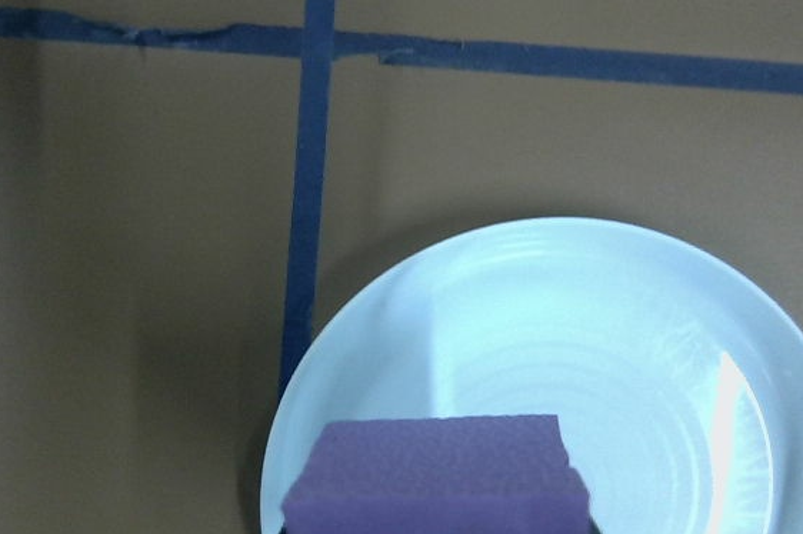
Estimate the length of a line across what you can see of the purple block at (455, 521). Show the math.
Physical size ≈ 5.6 cm
Opposite edges: (286, 521), (587, 521)
Size in pixels = 587 − 286 = 301 px
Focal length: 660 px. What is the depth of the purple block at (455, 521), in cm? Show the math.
Distance from the camera = focal length × physical size / size in pixels = 660 × 5.6 / 301 = 12.3 cm
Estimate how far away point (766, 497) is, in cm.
22.7
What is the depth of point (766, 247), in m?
0.225
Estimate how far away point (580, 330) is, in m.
0.225
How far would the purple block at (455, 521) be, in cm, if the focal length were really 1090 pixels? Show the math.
Distance from the camera = focal length × physical size / size in pixels = 1090 × 5.6 / 301 = 20.3 cm
